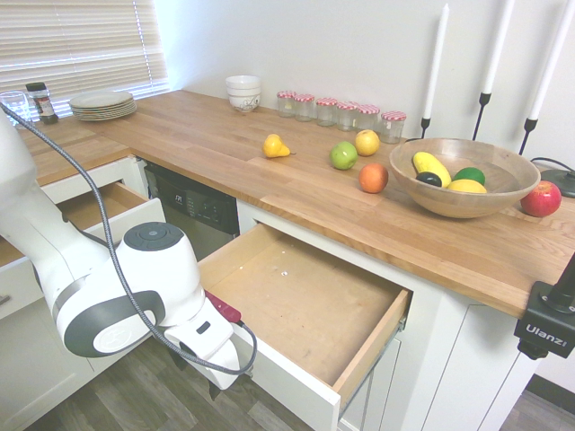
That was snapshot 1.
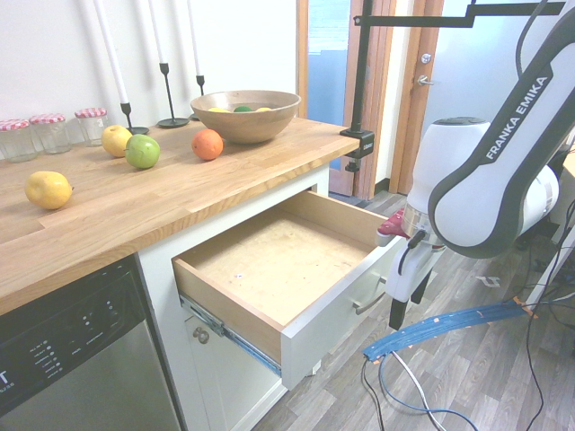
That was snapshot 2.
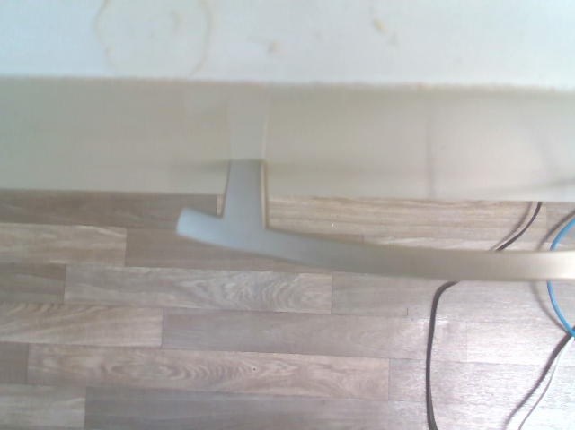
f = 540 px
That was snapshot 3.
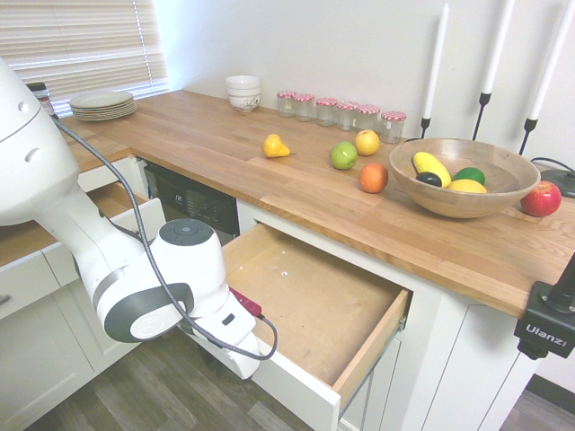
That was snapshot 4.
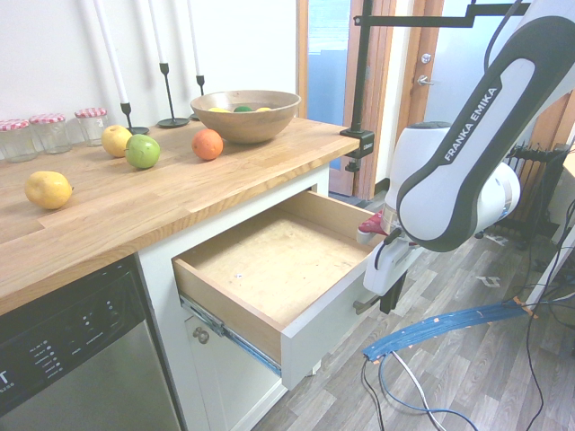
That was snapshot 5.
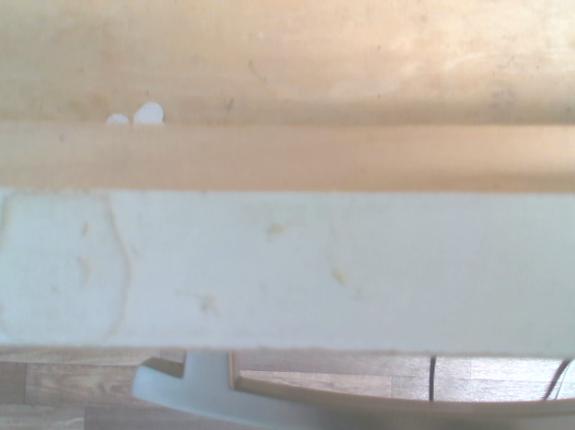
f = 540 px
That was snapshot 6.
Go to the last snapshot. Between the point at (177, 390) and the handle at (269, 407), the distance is 21 millimetres.
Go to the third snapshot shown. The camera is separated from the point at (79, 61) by 84 millimetres.
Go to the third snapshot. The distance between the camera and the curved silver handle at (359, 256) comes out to 136 millimetres.
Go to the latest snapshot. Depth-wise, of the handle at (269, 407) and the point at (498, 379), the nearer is the handle at (269, 407).
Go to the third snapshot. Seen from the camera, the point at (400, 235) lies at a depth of 909 millimetres.
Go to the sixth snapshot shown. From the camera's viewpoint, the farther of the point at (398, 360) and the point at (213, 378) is the point at (398, 360).
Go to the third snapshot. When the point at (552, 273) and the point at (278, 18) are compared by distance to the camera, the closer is the point at (278, 18).
